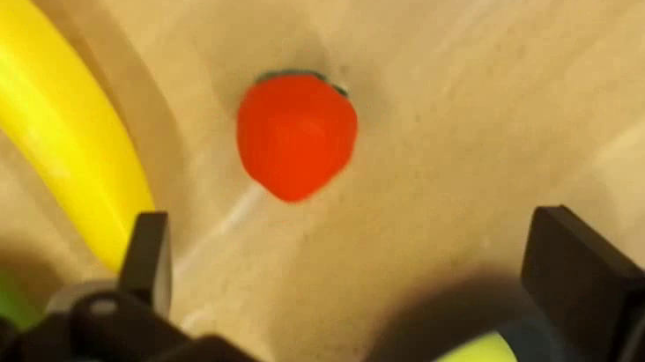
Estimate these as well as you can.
Planning a pinch grasp: is the red strawberry seen at (298,134) narrower than the 0.087 metres finger gap?
yes
